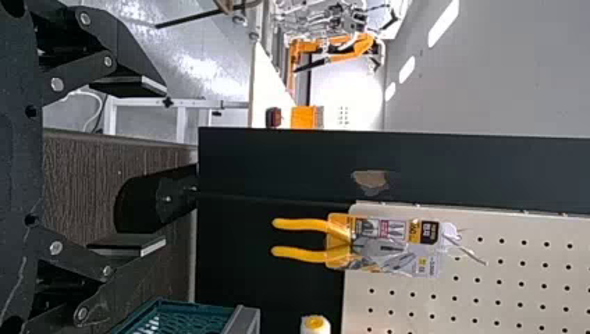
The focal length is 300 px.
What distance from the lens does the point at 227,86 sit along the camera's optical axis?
2388mm

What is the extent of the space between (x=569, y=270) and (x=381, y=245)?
0.285 m

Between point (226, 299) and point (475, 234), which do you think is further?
point (226, 299)

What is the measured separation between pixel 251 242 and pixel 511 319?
405 millimetres

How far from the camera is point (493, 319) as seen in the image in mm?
423

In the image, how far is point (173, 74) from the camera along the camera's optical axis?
1.655 meters

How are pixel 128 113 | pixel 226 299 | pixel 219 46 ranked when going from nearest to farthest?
pixel 226 299 < pixel 128 113 < pixel 219 46

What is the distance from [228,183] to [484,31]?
192.8 centimetres

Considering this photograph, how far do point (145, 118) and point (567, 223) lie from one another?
156.9cm

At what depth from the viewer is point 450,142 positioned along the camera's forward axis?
477mm

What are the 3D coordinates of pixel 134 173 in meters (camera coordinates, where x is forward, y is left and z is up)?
(0.383, 0.206, -0.009)

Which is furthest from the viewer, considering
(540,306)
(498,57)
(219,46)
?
(219,46)

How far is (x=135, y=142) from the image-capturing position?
15.09 inches

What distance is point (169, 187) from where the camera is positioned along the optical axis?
459mm

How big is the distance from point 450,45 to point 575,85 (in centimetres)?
117.8

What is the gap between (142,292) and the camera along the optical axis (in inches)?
16.15

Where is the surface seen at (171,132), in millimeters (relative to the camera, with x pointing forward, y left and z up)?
(1681, 691, 185)

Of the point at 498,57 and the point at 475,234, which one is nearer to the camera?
the point at 475,234

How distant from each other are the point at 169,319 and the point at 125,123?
3.908ft

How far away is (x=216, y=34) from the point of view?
2.166 metres

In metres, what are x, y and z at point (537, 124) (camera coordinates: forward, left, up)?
(1.227, -0.998, 0.171)

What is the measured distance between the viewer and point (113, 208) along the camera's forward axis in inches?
13.71

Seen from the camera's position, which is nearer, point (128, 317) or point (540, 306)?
point (128, 317)
